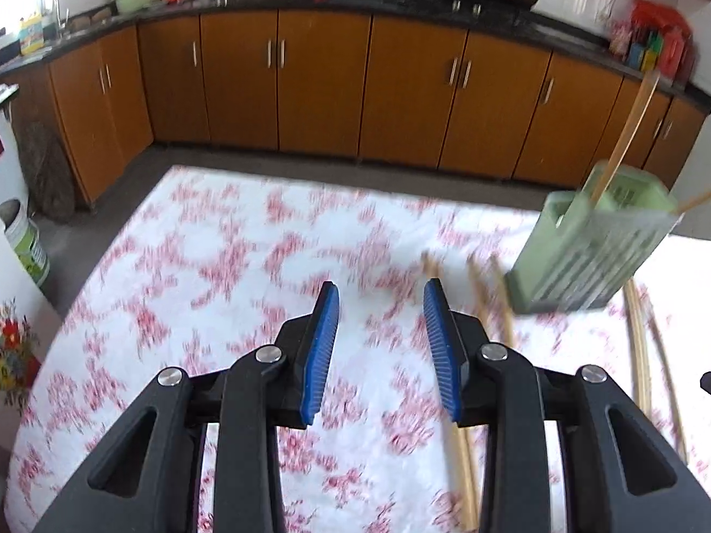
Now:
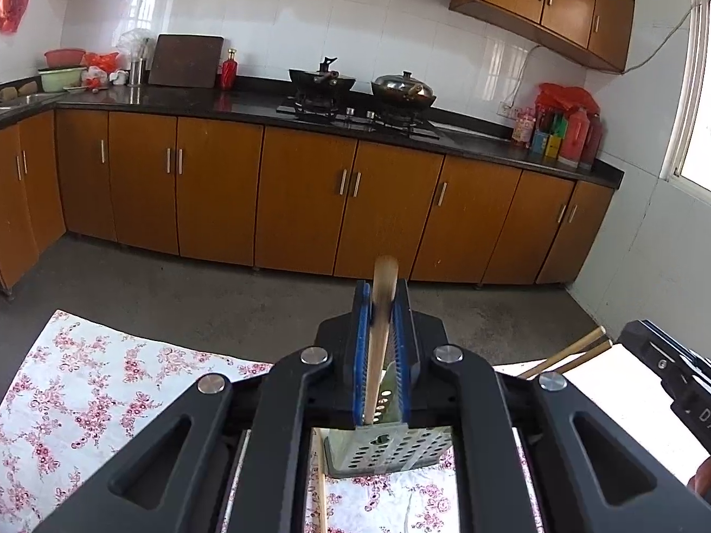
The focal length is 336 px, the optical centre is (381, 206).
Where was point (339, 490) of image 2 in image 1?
[526, 328]
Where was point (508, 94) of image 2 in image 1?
[605, 5]
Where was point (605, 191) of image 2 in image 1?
[697, 114]
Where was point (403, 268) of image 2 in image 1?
[507, 164]
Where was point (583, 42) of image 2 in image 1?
out of view
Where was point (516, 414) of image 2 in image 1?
on the gripper
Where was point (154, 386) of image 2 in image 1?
[306, 225]
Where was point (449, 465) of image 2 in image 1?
[616, 312]
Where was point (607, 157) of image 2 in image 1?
[700, 81]
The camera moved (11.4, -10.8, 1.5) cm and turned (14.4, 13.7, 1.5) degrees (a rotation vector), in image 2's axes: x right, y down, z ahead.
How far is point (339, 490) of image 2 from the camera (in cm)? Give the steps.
In image 1: (526, 328)
Lens distortion: too large to triangulate
Estimated depth ≈ 24.4 cm
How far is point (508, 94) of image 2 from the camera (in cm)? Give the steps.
In image 1: (605, 5)
Lens distortion: too large to triangulate
Estimated depth ≈ 186.9 cm
